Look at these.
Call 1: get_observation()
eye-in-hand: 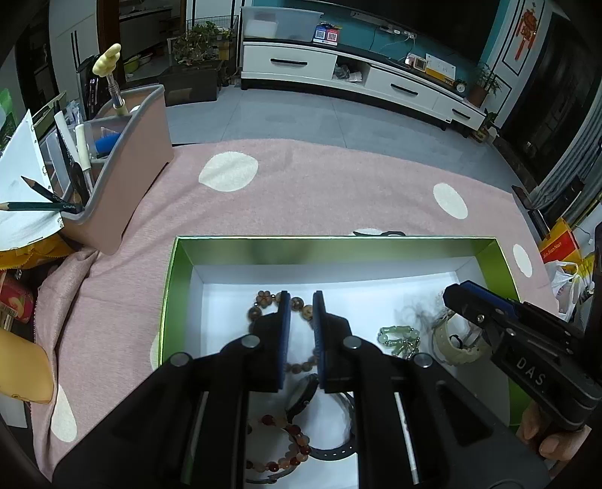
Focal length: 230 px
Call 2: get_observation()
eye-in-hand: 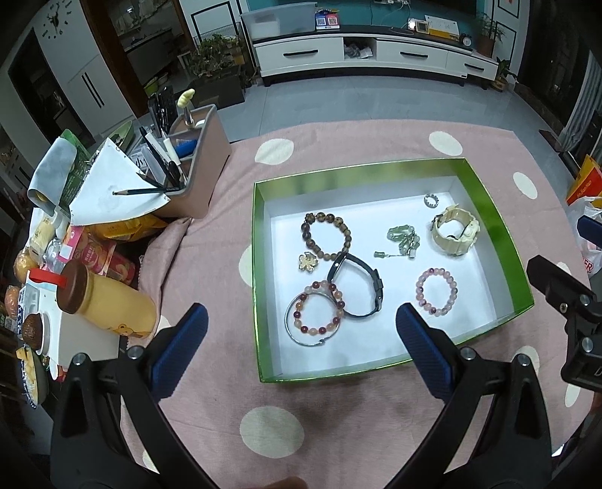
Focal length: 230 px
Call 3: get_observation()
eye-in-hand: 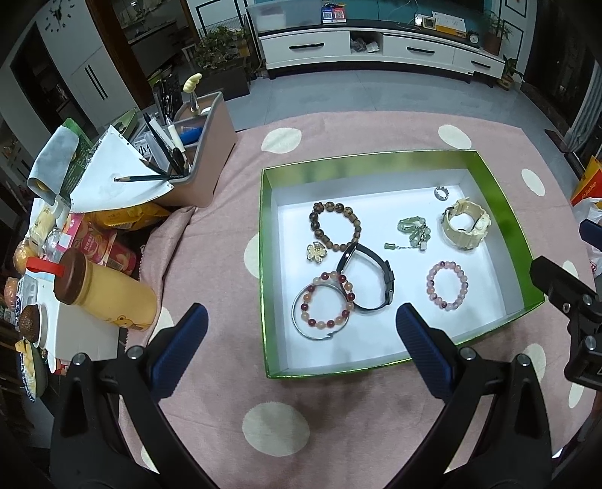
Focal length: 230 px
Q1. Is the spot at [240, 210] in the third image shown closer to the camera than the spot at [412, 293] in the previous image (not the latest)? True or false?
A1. false

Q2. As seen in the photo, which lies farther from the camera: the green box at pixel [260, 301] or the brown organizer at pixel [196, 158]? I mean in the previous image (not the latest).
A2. brown organizer

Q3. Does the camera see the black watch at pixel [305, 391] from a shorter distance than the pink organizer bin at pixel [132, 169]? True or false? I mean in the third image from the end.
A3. true

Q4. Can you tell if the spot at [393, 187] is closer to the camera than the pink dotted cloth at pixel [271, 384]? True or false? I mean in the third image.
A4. false

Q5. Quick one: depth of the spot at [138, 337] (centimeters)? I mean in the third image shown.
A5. 23

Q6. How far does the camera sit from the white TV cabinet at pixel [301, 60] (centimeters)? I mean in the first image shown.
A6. 115

